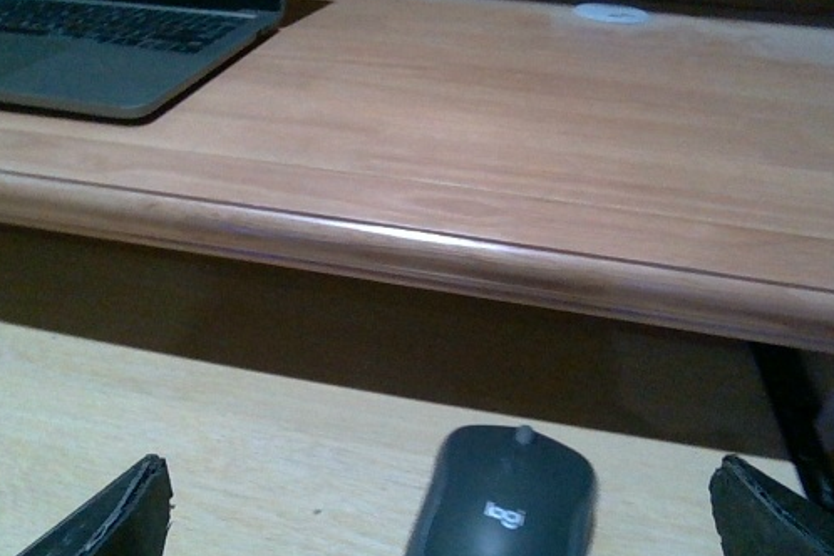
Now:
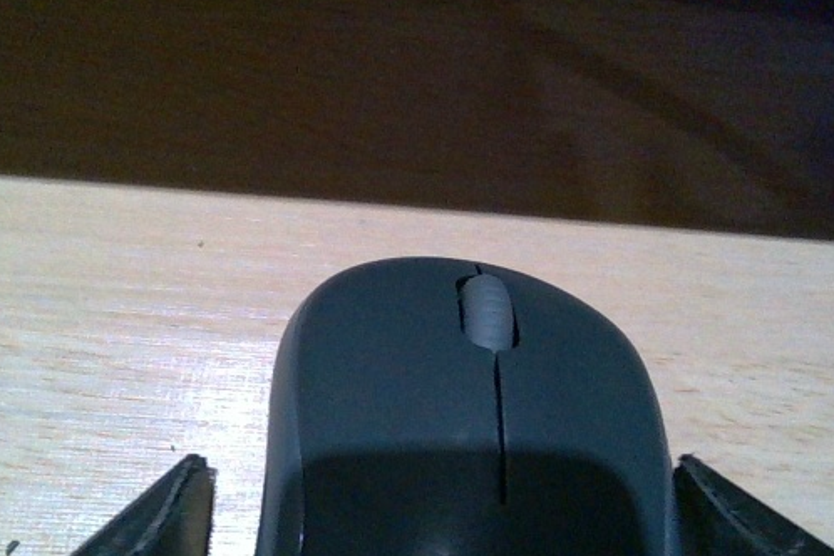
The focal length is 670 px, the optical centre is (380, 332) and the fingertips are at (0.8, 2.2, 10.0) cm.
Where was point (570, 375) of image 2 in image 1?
[551, 455]
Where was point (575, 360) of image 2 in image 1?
[554, 452]
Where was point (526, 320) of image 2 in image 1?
[533, 441]
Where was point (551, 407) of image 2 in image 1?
[542, 459]
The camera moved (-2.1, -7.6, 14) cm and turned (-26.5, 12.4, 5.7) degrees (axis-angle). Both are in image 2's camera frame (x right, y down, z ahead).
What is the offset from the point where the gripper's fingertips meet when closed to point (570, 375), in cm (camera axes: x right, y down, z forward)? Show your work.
In image 1: (551, 455)
Lens distortion: small
Without the rotation = (551, 455) rotated by (26.5, -12.4, -5.7) degrees = (398, 128)
Disparity in y = 128 - 375 = -247 px
Pixels from centre = 128 - 332 = -204 px
Depth = (focal length · move down - pixels from centre · move ahead) / disparity = (670 · (-7.6) - (-204) · 14) / (-247) = (-5092 - (-2856)) / (-247) = -2236 / (-247) = 9.1 cm
Right of the camera = (x - centre x) · depth / focal length = (570 - 380) · 9.1 / 670 = 2.6 cm
Down from the camera = (y - centre y) · depth / focal length = (375 - 332) · 9.1 / 670 = 0.6 cm
From the fingertips = (right, down, depth) - fingertips = (2.6, 0.6, 9.1) - (0.8, 2.2, 10.0) = (1.8, -1.6, -0.9) cm
Would closing now pinch that exact spot? no
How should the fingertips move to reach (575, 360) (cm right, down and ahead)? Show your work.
In image 1: (554, 452)
Lens distortion: small
Without the rotation = (554, 452) rotated by (26.5, -12.4, -5.7) degrees = (401, 125)
Disparity in y = 125 - 360 = -235 px
Pixels from centre = 125 - 332 = -207 px
Depth = (focal length · move down - pixels from centre · move ahead) / disparity = (670 · (-7.6) - (-207) · 14) / (-235) = (-5092 - (-2898)) / (-235) = -2194 / (-235) = 9.3 cm
Right of the camera = (x - centre x) · depth / focal length = (575 - 380) · 9.3 / 670 = 2.7 cm
Down from the camera = (y - centre y) · depth / focal length = (360 - 332) · 9.3 / 670 = 0.4 cm
From the fingertips = (right, down, depth) - fingertips = (2.7, 0.4, 9.3) - (0.8, 2.2, 10.0) = (1.9, -1.8, -0.7) cm
Would closing now pinch that exact spot? no
